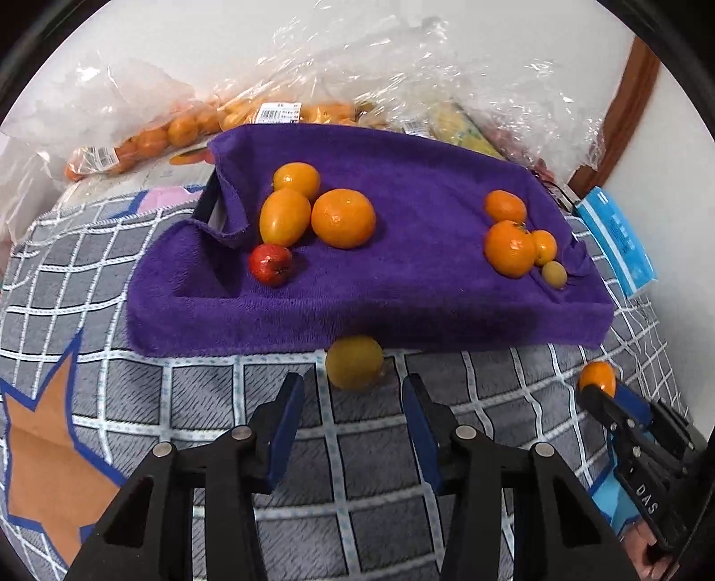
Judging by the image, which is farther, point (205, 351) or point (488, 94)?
point (488, 94)

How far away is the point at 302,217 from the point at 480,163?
224mm

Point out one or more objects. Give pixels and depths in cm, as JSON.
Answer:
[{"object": "red fruit", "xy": [270, 264], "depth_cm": 13.9}, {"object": "purple towel", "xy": [402, 286], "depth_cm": 16.8}, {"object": "small yellow-green fruit", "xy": [554, 274], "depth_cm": 18.3}]

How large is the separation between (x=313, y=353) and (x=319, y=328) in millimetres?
22

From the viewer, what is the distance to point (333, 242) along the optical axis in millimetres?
166

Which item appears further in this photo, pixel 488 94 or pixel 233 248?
pixel 488 94

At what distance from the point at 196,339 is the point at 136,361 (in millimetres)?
43

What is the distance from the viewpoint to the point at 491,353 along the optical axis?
15.8cm

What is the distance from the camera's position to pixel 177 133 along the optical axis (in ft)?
0.730

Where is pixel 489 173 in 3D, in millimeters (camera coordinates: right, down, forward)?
(155, -155, 257)

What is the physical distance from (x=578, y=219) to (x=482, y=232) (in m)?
0.226

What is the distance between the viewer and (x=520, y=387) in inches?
5.87

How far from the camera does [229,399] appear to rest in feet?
0.387

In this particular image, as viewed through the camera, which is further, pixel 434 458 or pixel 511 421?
pixel 511 421

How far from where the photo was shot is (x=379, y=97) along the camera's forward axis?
258mm

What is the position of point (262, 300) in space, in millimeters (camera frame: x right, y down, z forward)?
(-38, -4, 111)

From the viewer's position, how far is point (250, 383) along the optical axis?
0.410ft

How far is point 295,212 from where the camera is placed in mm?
155
